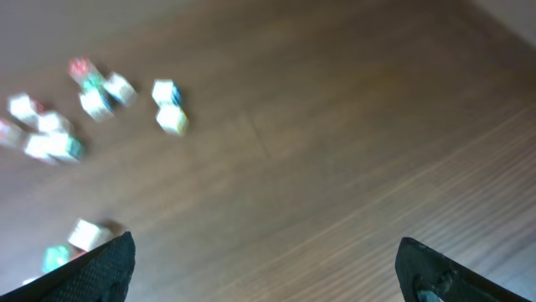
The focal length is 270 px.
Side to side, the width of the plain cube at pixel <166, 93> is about 1.6 in.
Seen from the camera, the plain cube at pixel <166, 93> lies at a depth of 17.0 in.
